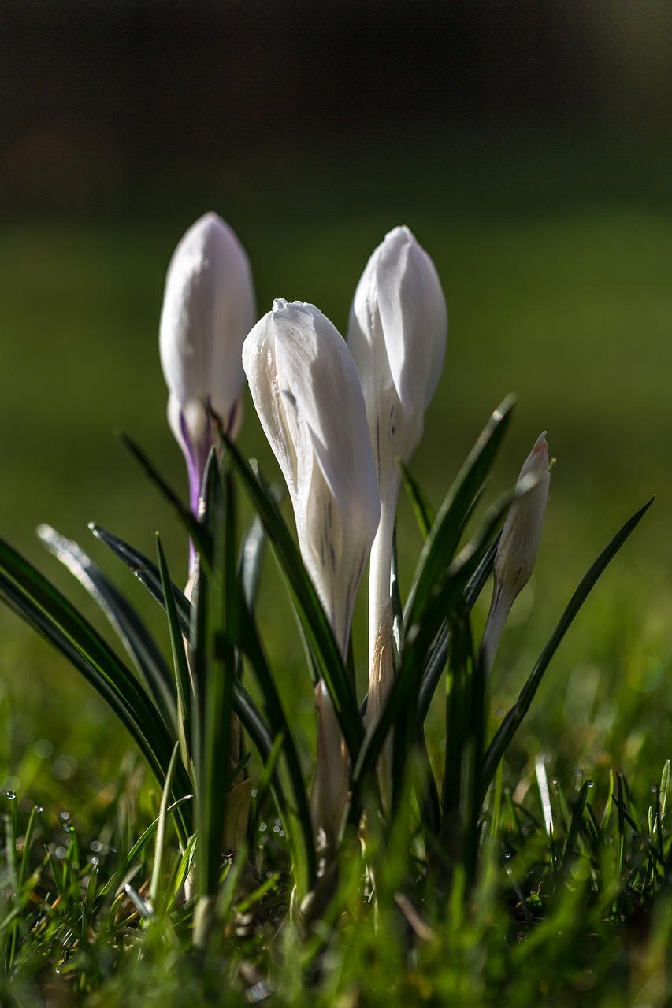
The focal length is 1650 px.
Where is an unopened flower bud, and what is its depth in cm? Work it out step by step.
Location: (204, 338)
Endpoints: (194, 511), (212, 215)
Span in pixels = sqrt((212 - 194)**2 + (511 - 215)**2) = 297 px
True span ~ 5.4 cm
Depth = focal length * true span / span in pixels = 1650 * 5.4 / 297 = 30.0 cm
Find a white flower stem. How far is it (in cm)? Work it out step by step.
Location: (381, 631)
Endpoints: (384, 806), (396, 471)
Span in pixels = sqrt((396 - 384)**2 + (806 - 471)**2) = 335 px
True span ~ 5.5 cm
Depth = focal length * true span / span in pixels = 1650 * 5.5 / 335 = 27.1 cm
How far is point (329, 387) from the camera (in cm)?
25.1
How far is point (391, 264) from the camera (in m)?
0.268
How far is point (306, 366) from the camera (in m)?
0.251
